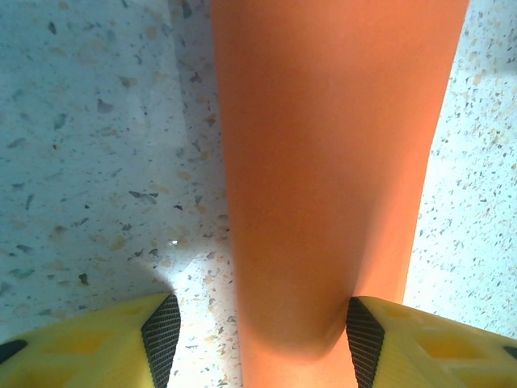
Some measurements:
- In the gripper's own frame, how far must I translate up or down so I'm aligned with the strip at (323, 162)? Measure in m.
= up: 0.043
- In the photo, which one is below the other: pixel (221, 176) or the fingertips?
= the fingertips
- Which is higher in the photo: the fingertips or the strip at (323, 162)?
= the strip at (323, 162)
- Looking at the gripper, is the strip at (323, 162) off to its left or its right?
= right
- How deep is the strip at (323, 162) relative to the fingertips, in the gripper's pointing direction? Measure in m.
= 0.010
